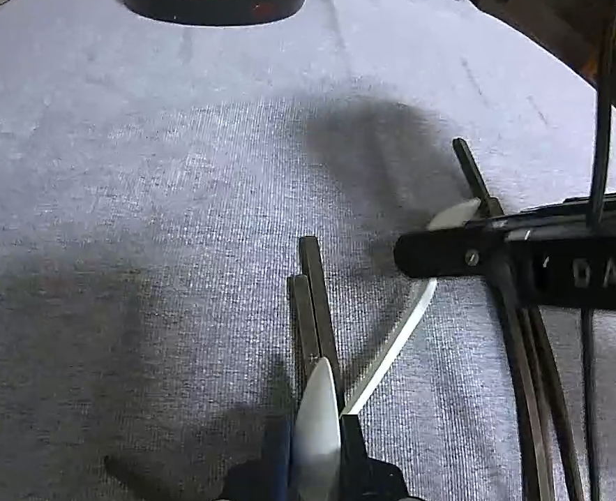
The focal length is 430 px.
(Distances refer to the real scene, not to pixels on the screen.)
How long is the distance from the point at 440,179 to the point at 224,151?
11.1 cm

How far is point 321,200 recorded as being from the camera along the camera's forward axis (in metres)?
0.189

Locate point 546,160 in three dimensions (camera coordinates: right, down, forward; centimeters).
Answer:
(16.8, -7.0, 26.7)

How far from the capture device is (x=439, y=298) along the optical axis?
0.567ft

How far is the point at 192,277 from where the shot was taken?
153 millimetres

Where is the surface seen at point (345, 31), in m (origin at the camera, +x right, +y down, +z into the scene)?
(0.029, -0.172, 0.301)

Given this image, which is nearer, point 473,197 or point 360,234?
point 360,234

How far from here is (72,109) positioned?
0.193 meters

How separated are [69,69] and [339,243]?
19.4 centimetres

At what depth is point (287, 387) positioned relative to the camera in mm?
137

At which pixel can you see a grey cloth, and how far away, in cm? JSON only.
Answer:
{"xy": [27, 224], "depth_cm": 15.0}

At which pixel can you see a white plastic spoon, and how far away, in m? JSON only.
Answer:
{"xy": [319, 425], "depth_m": 0.114}

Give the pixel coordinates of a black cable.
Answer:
(603, 132)

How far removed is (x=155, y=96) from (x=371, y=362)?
17.2cm

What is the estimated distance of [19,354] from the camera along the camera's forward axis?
12.1 centimetres

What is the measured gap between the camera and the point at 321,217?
0.600 feet

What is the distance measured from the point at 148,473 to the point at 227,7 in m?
0.290

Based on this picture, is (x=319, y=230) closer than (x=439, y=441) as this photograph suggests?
No

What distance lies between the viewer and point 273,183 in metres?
0.188

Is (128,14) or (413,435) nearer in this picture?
(413,435)
